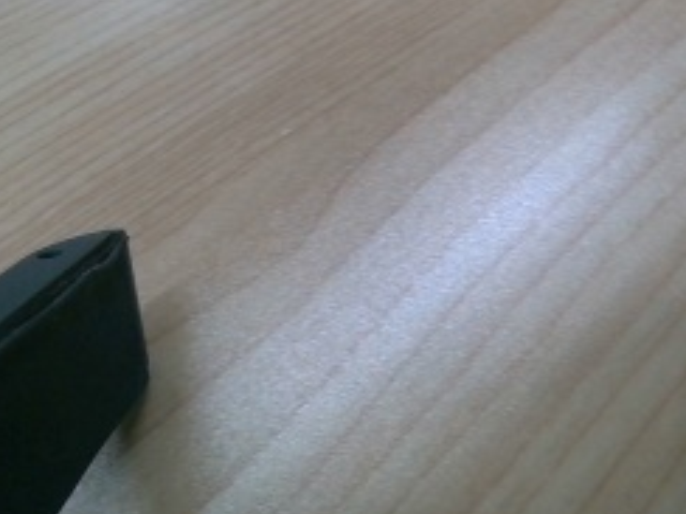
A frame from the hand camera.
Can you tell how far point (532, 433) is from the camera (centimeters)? Roughly 9.0 centimeters from the viewpoint.
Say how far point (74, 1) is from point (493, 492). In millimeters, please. Around 124 millimeters.
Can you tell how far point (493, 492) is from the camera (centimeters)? Depth: 8.7 centimeters.
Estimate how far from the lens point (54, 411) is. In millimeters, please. 69 millimeters, roughly.
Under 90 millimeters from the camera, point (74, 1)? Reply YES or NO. NO
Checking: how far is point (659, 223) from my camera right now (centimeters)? Depth: 10.1 centimeters.
